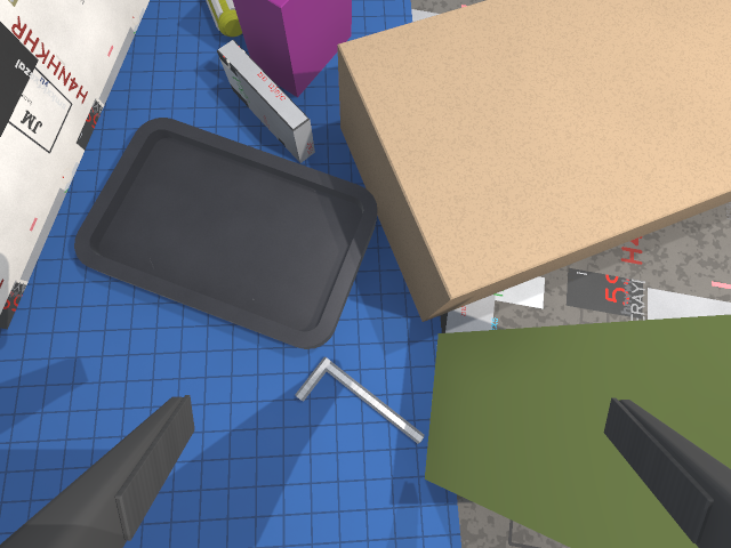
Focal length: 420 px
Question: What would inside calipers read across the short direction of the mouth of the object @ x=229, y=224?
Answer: Roughly 8.2 centimetres.

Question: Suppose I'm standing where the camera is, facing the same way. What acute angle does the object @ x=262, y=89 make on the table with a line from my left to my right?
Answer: Roughly 48°.

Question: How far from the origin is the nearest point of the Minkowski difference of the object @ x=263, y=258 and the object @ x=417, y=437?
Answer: Roughly 0.6 centimetres.

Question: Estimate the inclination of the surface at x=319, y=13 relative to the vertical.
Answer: Roughly 0°.

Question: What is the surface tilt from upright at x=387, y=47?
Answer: Roughly 90°.

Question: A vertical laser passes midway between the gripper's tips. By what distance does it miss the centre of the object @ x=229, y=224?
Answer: Roughly 12.3 centimetres.

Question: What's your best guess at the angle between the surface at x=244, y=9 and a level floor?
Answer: Roughly 90°.

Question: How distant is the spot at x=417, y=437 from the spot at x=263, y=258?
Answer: Roughly 13.0 centimetres.

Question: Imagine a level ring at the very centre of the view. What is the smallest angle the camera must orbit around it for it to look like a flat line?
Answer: Roughly 76°.

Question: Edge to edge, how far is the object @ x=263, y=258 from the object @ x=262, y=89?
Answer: Roughly 0.8 centimetres.

